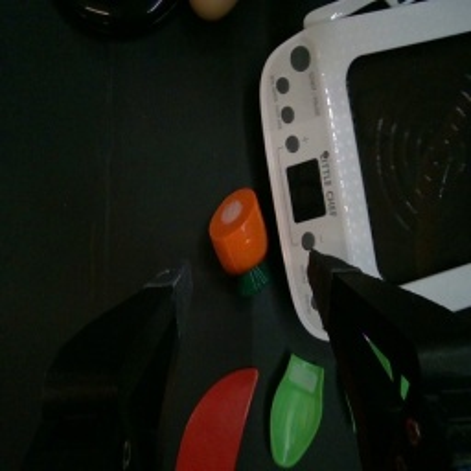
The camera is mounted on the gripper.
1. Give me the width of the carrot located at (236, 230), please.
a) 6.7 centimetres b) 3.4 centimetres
b
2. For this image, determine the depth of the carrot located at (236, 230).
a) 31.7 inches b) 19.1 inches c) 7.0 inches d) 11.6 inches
c
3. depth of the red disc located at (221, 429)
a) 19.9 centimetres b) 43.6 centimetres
a
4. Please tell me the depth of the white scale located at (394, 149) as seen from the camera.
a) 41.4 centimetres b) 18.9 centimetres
b
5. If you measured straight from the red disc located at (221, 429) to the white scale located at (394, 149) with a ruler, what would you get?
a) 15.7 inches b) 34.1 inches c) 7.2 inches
c
